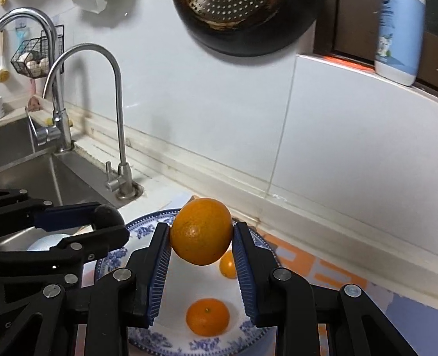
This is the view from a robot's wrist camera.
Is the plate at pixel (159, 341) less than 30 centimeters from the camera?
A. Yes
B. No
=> A.
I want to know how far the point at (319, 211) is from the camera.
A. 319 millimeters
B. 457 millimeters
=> A.
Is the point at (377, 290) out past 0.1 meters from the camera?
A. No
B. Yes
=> B.
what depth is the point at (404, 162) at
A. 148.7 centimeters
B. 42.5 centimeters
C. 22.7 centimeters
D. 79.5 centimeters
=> C.
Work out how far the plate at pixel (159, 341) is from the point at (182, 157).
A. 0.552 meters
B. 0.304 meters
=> B.
